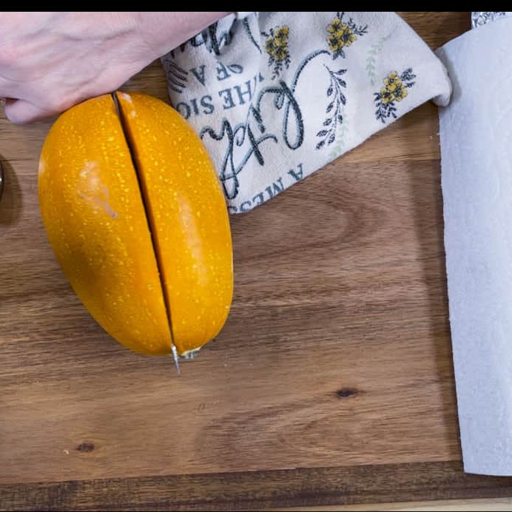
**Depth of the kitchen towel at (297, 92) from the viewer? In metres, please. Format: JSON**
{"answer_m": 0.535}

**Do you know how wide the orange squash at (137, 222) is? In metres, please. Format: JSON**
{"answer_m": 0.104}

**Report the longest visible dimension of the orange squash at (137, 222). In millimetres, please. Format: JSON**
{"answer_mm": 158}

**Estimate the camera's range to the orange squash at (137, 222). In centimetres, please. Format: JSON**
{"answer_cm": 44.2}

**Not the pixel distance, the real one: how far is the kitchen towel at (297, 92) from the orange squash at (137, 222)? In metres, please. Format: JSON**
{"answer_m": 0.168}

